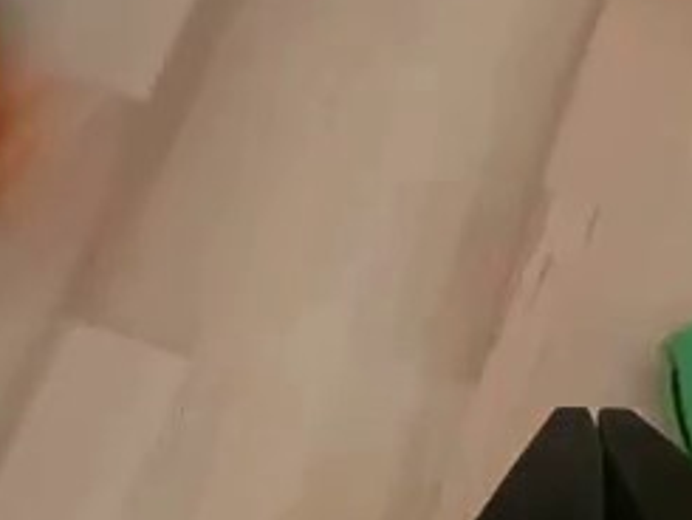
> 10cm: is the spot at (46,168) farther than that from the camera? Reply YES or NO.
YES
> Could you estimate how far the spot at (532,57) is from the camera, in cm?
Approximately 32.6cm
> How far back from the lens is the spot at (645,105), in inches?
Approximately 12.4in
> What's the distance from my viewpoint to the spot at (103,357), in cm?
Approximately 31.4cm
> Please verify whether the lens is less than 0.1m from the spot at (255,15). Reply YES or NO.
NO
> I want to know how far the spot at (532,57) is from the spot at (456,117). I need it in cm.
Approximately 3.6cm
